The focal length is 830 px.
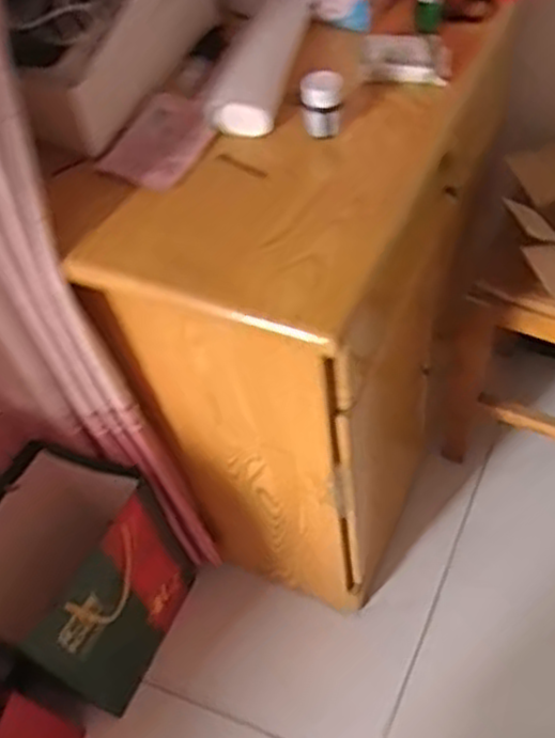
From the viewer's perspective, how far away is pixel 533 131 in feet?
3.373

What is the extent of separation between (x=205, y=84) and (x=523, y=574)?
34.38 inches

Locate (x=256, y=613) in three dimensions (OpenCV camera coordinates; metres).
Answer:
(-0.033, 0.377, 1.260)

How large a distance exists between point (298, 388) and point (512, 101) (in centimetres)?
49.6

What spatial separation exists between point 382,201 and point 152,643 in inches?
30.13

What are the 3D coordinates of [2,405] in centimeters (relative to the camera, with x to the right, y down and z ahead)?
(-29.7, 4.1, 91.5)

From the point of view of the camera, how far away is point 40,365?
80.2cm

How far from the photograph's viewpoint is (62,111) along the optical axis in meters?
0.705

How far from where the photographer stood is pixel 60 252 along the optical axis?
70.2cm

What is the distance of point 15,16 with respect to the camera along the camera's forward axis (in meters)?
0.687

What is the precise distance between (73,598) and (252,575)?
419 millimetres

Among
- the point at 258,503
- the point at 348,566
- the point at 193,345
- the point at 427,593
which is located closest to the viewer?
the point at 193,345

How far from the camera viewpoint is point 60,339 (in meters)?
0.764

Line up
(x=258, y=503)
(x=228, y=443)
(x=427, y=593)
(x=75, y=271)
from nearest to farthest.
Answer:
(x=75, y=271) → (x=228, y=443) → (x=258, y=503) → (x=427, y=593)

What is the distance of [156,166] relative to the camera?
2.438 feet

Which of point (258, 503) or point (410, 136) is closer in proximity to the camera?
point (410, 136)

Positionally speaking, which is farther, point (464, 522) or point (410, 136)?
point (464, 522)

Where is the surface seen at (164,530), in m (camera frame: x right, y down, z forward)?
(-0.144, 0.207, 1.059)

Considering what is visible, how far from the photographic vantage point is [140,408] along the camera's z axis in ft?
2.945

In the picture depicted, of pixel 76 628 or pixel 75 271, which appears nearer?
pixel 75 271

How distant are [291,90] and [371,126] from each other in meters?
0.081

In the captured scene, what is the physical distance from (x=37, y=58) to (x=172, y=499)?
0.535 m

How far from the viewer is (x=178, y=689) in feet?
3.975
